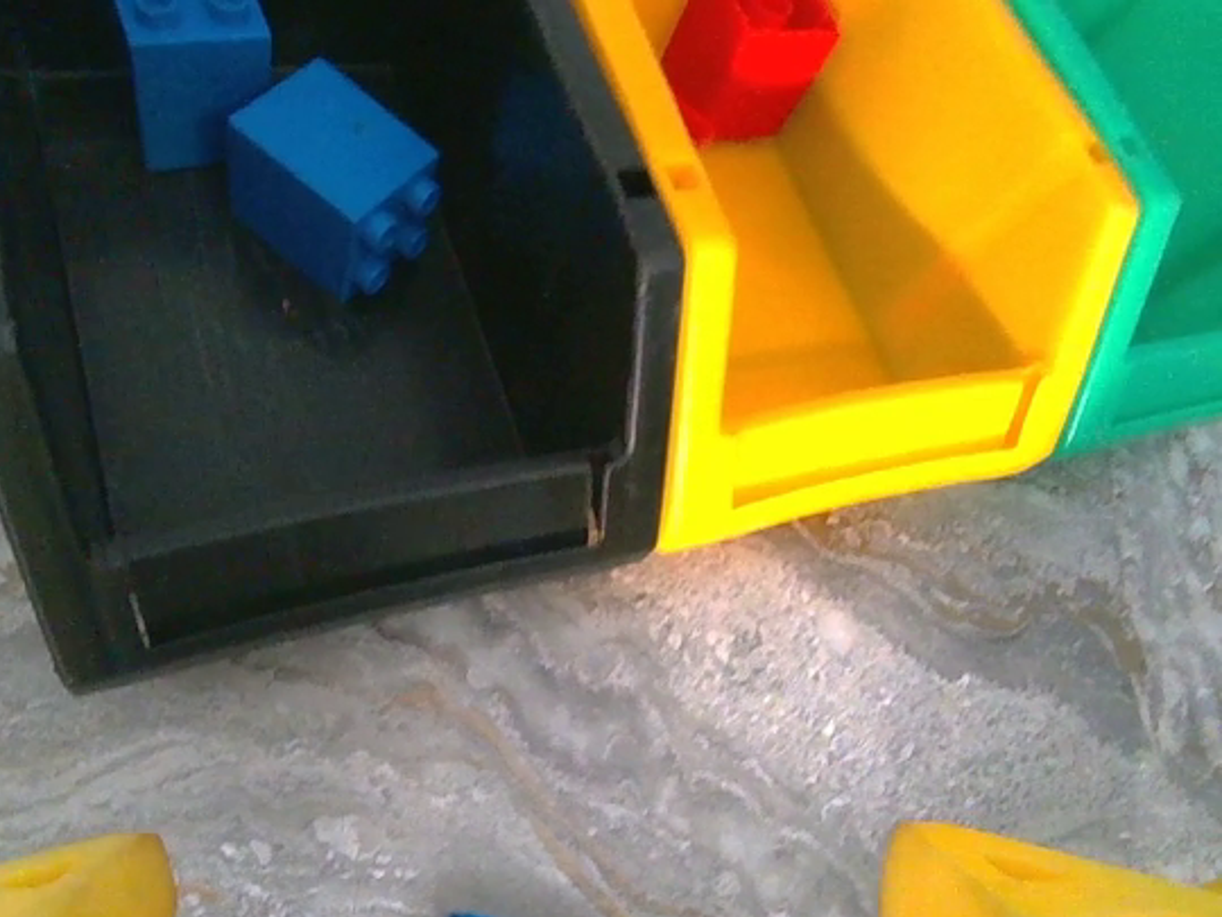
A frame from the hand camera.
To grasp the blue brick at pixel (333, 180), what opening width is needed, in millimetres?

52

depth from camera for the red plastic brick at pixel (741, 57)
(in millimetres)

250

